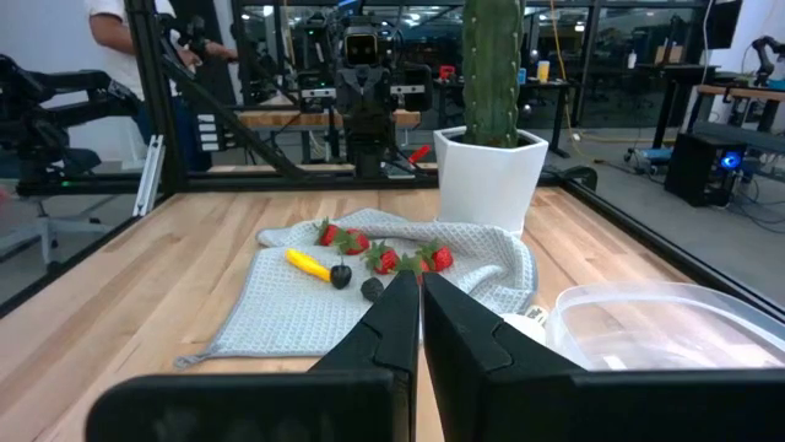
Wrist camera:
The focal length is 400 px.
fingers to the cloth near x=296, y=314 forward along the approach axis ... 23.5 centimetres.
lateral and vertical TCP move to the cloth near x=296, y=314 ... 10.2 centimetres to the left, then 16.7 centimetres down.
